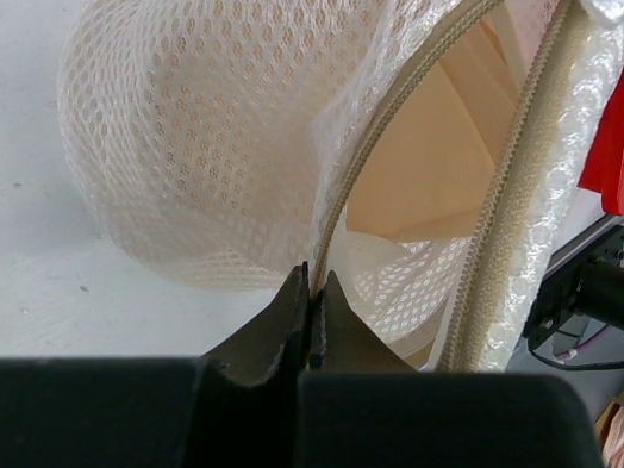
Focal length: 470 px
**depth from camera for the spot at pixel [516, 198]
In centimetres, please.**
8.4 centimetres.

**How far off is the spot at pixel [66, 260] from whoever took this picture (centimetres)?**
Looks like 19.5 centimetres.

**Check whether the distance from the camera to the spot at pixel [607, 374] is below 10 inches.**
No.

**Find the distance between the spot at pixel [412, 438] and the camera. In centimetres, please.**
Estimated at 3.0 centimetres.

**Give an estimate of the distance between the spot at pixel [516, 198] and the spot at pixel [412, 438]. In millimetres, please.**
My estimate is 65 millimetres.

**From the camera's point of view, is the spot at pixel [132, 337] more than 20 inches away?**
No.

